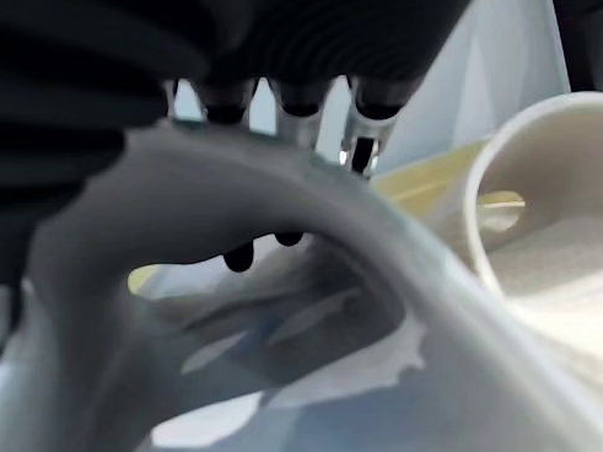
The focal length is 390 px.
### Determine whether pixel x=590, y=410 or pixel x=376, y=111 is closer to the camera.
pixel x=590, y=410

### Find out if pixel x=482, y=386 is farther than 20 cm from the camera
Nope.

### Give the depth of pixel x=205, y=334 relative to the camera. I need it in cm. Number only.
13.0

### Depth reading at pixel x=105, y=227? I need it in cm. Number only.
8.7

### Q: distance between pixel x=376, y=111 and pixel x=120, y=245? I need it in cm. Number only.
7.4

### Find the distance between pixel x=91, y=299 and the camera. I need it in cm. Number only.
9.5

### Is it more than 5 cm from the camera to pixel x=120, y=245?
Yep.

